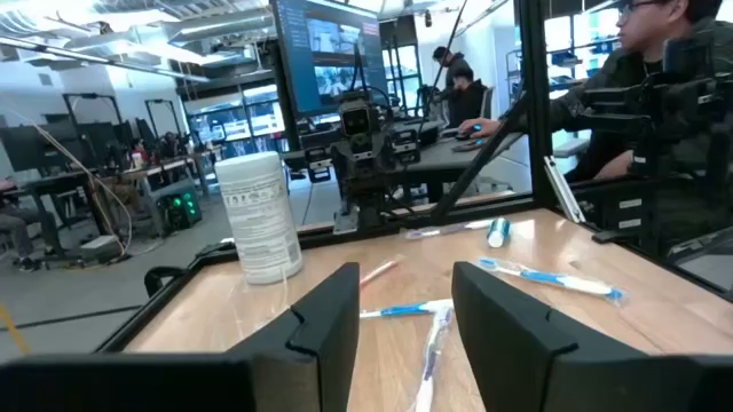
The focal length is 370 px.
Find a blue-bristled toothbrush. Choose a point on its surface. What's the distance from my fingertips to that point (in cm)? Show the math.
Where the fingertips would meet: at (403, 274), depth ≈ 11.0 cm
Blue-bristled toothbrush: at (597, 287), depth ≈ 43.8 cm
Forward = object depth - fingertip depth = 43.8 - 11.0 = 32.8 cm
Right of the fingertips ≈ 26.1 cm
Down from the fingertips ≈ 7.4 cm
Straight-line distance = sqrt(forward^2 + right^2 + down^2) = sqrt(32.8^2 + 26.1^2 + 7.4^2) = 42.6 cm
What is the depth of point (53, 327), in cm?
258.2
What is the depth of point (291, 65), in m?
1.171
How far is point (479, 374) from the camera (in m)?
0.087
